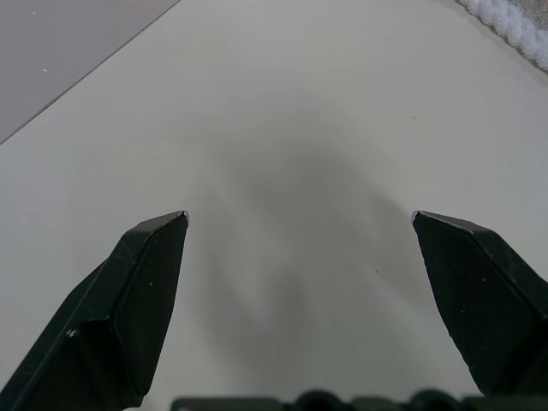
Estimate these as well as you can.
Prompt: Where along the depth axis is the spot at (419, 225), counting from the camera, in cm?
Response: 10.1 cm.

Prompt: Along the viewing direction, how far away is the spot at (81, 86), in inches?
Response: 8.3 in.

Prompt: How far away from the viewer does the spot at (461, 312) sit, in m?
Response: 0.078 m.

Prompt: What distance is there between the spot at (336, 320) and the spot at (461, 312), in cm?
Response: 6.3 cm.

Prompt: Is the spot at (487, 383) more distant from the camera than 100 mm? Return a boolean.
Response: False

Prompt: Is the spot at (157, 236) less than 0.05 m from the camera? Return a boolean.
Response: False

